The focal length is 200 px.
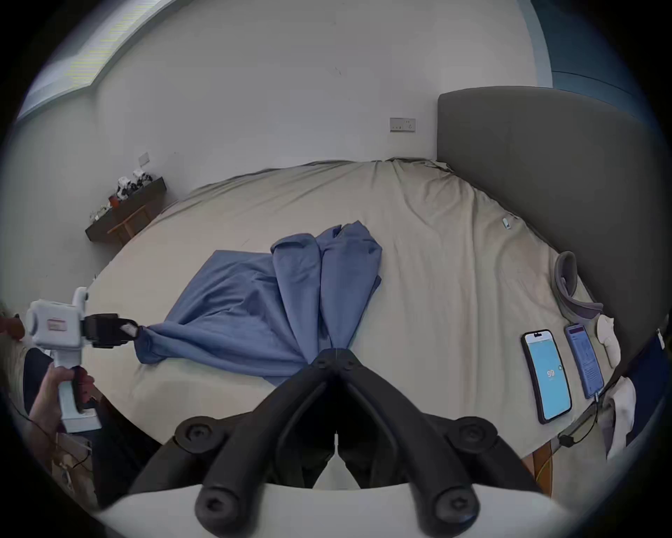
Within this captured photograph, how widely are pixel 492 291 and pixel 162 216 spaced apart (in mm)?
1585

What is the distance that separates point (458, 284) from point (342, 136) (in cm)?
122.3

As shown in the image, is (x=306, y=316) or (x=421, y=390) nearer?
(x=421, y=390)

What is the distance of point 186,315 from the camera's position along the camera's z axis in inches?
12.39

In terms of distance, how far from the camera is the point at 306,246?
383 mm

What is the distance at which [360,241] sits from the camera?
404 mm

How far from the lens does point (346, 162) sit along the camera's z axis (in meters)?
1.208

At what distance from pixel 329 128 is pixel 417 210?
953 mm

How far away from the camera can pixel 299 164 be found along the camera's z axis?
1269 millimetres

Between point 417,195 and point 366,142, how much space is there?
0.755 meters

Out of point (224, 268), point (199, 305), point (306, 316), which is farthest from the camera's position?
point (224, 268)

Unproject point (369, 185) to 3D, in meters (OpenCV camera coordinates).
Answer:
(0.143, -0.360, 0.794)

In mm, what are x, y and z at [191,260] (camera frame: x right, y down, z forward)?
(-429, -26, 491)

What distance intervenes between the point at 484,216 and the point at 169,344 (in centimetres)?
88.5

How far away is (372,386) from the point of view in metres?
0.074

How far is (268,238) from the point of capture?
52.8 cm

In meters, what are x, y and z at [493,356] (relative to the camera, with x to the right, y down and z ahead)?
(0.235, 0.129, 0.218)

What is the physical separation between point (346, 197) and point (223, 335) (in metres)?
0.603

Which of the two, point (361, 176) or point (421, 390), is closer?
point (421, 390)

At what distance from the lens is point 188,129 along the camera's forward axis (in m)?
1.001

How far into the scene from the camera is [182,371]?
0.241 m

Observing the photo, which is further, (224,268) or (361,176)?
(361,176)

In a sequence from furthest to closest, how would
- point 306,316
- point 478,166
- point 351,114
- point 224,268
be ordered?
point 351,114, point 478,166, point 224,268, point 306,316
